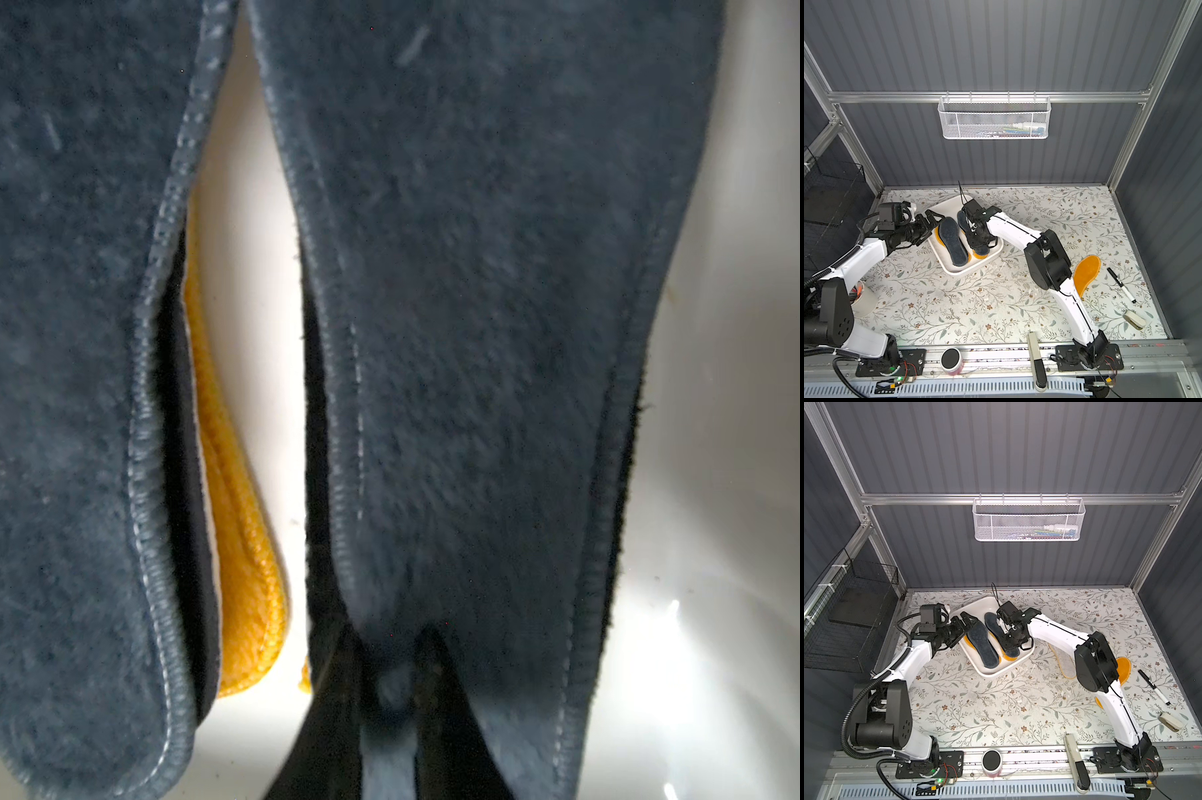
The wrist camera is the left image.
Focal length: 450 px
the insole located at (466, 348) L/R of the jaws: Right.
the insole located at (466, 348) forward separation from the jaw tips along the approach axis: 7 millimetres.
